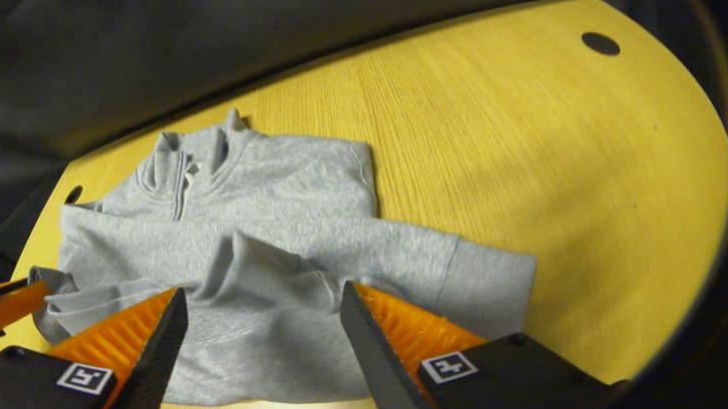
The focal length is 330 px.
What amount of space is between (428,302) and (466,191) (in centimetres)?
9.6

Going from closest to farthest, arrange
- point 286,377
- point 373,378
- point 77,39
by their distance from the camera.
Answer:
point 373,378, point 286,377, point 77,39

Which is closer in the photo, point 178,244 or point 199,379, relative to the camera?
point 199,379

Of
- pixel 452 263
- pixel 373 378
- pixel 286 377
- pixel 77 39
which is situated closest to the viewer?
pixel 373 378

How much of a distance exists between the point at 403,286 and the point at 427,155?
123 mm

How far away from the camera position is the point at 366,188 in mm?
239

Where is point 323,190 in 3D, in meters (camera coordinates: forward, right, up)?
(0.241, -0.031, 0.012)

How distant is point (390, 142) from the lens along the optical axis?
10.99 inches

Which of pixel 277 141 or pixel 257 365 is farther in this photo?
pixel 277 141

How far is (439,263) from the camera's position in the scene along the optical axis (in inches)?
7.97

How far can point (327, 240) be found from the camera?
0.215 meters

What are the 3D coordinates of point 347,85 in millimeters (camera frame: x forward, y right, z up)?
(340, -14, 151)

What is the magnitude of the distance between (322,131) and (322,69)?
127 millimetres

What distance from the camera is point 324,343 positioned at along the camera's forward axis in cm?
17.7

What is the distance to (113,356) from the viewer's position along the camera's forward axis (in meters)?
0.070

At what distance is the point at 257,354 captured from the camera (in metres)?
0.171

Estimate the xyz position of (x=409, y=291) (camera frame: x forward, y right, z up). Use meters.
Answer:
(0.197, 0.032, -0.062)

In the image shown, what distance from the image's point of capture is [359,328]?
0.418 feet

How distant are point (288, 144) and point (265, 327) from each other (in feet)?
0.591

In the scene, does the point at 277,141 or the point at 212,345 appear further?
the point at 277,141

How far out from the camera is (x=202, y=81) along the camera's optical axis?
0.364 metres

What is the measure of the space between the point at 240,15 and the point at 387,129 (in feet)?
0.777

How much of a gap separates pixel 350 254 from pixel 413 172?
9.5cm
